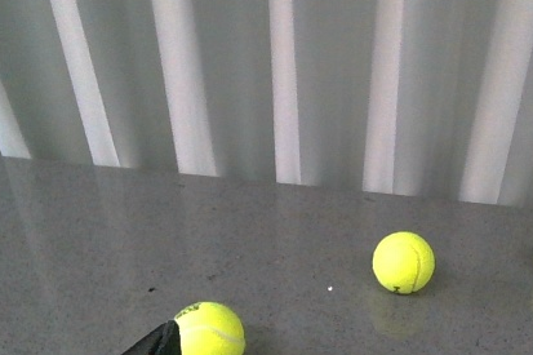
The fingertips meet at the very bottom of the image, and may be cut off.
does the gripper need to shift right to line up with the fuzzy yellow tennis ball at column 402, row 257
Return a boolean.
true
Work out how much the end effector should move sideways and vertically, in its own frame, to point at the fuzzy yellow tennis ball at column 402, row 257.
56 mm right, 218 mm down
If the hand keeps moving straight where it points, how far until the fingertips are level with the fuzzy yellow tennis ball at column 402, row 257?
approx. 375 mm
